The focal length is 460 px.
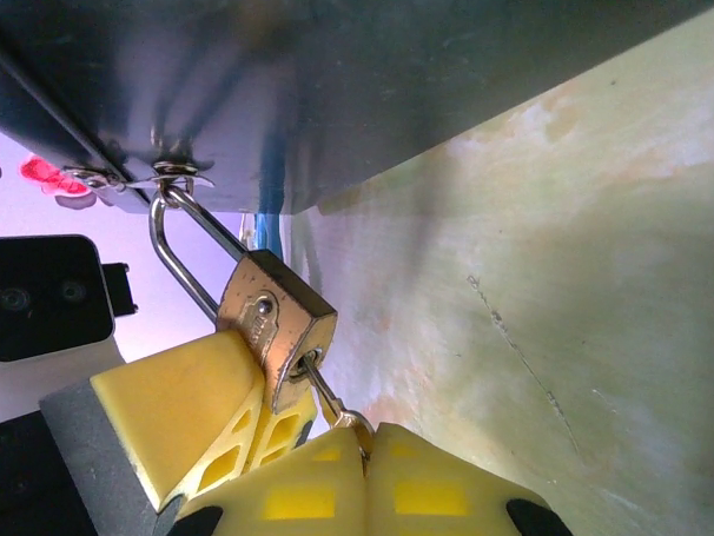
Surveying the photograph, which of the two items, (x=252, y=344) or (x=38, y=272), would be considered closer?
(x=252, y=344)

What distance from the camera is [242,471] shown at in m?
0.118

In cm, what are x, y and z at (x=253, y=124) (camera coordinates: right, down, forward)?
(-2.1, -2.9, 9.4)

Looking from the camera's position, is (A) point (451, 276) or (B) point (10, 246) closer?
(A) point (451, 276)

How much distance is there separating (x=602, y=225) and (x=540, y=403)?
1.34 inches

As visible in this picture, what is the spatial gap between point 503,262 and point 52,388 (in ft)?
0.489

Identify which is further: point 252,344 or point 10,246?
point 10,246

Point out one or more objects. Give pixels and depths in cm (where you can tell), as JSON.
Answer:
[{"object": "thin key", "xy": [329, 396]}, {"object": "brass padlock", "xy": [276, 325], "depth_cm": 10.3}]

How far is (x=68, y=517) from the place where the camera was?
0.387 feet

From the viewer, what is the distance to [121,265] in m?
0.187

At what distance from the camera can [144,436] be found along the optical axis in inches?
3.90

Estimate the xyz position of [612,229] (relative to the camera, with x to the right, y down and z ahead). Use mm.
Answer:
(37, -6, 67)

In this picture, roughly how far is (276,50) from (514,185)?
0.164 feet

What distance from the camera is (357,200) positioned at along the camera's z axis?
0.574 ft

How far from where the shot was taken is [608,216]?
0.067 metres

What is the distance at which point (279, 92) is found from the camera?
0.255ft

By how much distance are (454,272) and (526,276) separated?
26 mm

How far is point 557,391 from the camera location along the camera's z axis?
7.8cm
